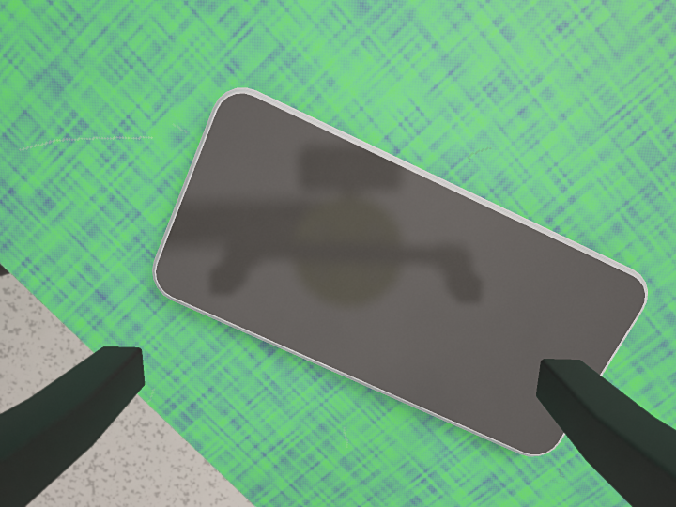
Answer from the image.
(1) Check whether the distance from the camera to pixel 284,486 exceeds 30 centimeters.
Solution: no
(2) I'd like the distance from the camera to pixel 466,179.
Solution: around 14.4 centimeters
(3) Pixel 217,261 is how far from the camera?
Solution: around 14.3 centimeters
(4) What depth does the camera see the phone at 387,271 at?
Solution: around 14.2 centimeters
